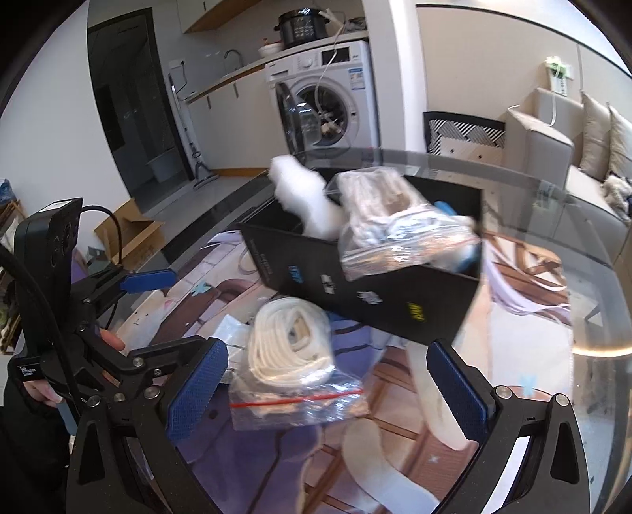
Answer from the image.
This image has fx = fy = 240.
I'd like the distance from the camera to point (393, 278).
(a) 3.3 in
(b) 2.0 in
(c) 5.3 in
c

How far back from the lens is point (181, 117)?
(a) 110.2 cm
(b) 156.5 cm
b

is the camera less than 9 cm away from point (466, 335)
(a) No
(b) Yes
a

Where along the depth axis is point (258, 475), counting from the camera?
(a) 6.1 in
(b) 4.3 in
b

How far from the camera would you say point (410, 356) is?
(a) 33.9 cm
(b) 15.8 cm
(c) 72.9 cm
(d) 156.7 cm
b

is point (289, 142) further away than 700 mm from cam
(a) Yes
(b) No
a

